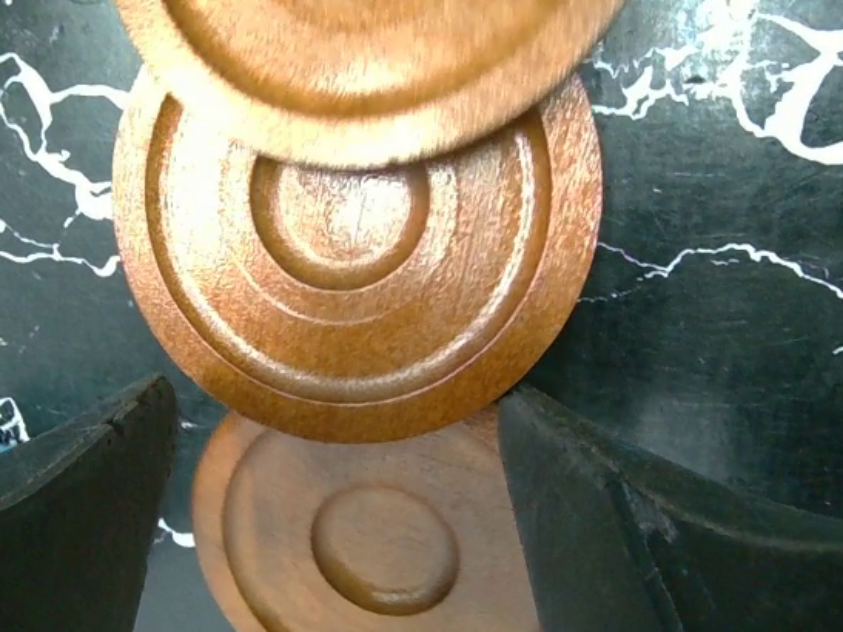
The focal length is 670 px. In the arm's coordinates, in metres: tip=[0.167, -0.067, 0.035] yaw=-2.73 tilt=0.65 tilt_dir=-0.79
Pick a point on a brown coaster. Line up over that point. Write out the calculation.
Brown coaster: pixel (359, 48)
Going straight down, the gripper lands at: (334, 389)
Error right in the picture: about 0.005 m
Error up in the picture: about 0.071 m
Picture right, in the arm's axes = (cos(yaw), sin(yaw)) = (cos(-2.73), sin(-2.73)) = (-0.916, -0.400)
Picture up, in the arm's axes = (-sin(yaw), cos(yaw)) = (0.400, -0.916)
Move = error right * picture right + error up * picture up = 0.005 * (-0.916, -0.400) + 0.071 * (0.400, -0.916) = (0.024, -0.067) m
Goal = tip + move = (0.167, -0.067) + (0.024, -0.067) = (0.191, -0.134) m
Distance to move = sqrt(0.024^2 + (-0.067)^2) = 0.071 m
Lined up already (within 0.02 m)? 0.071 >= 0.02, so no
